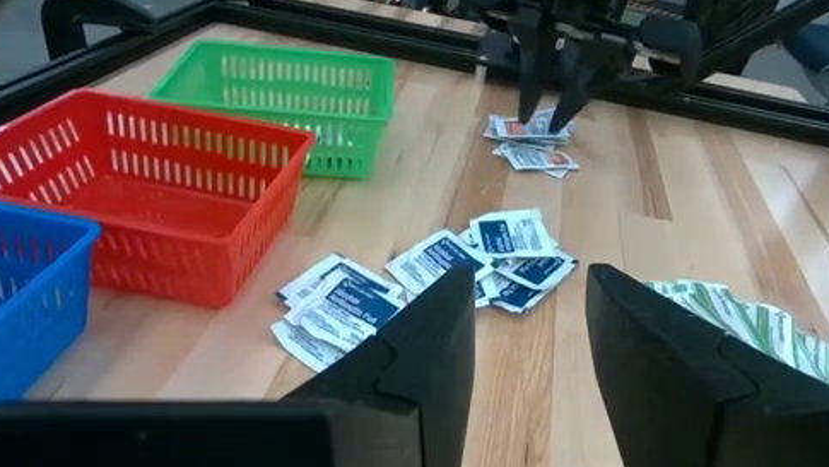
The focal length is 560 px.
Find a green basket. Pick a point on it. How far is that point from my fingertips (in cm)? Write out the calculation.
Where the fingertips would meet: at (535, 293), depth ≈ 11.0 cm
Green basket: at (318, 91), depth ≈ 46.1 cm
Forward = object depth - fingertip depth = 46.1 - 11.0 = 35.1 cm
Right of the fingertips ≈ -14.8 cm
Down from the fingertips ≈ -10.7 cm
Total distance = sqrt(forward^2 + right^2 + down^2) = sqrt(35.1^2 + (-14.8)^2 + (-10.7)^2) = 39.6 cm
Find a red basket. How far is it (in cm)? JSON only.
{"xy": [182, 175], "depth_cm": 35.6}
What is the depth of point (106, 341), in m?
0.260
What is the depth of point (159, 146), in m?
0.349
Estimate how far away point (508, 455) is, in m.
0.245
